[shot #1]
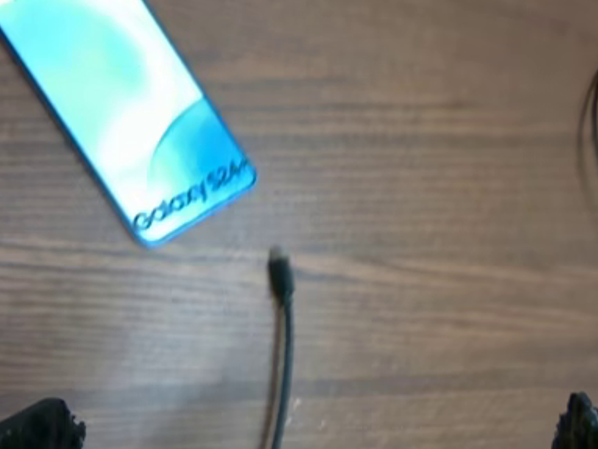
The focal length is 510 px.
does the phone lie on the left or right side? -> left
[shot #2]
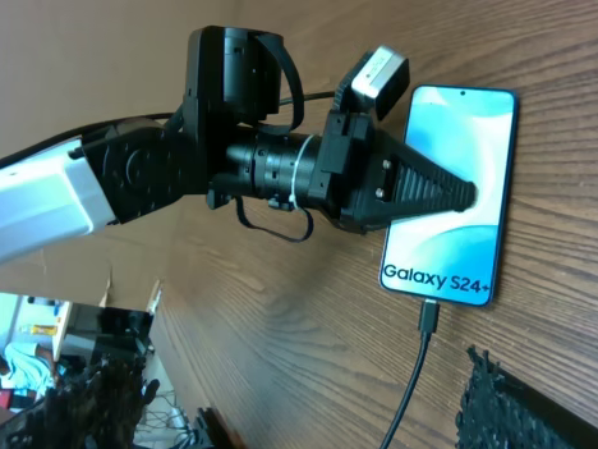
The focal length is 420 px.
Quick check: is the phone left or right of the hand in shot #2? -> right
